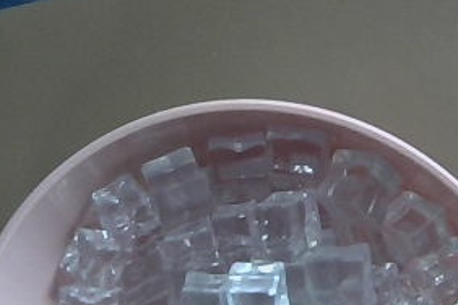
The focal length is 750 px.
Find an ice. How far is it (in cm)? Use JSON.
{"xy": [255, 286], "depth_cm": 28.7}
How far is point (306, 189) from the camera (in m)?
0.29
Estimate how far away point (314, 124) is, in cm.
26.5
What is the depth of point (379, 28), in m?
0.33
